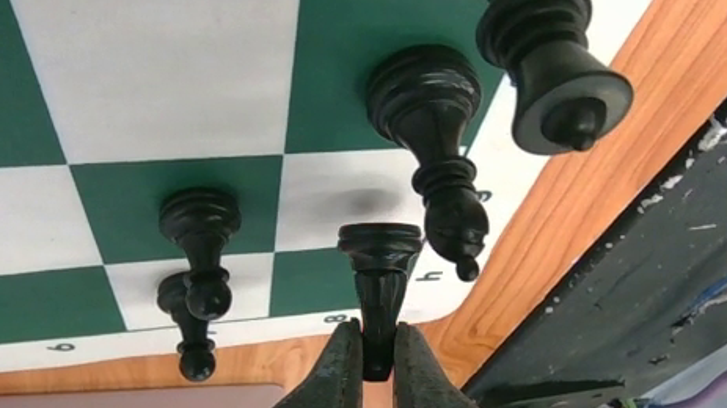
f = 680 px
Relative to the gripper, how far over to the left or right is the board located at 19,51? Reply in plain English.

4.9cm to the left, approximately.

Along the viewing direction, how far away is the board located at 19,51? Reply in plain English.

Maybe 9.3cm.

What's the camera depth reading for the black pawn located at 421,98? Reply in plain English.

It's 10.7cm away.

How far across, left or right, is the black pawn located at 421,98 from the jaws? Reply in plain English.

That's 0.7cm to the right.

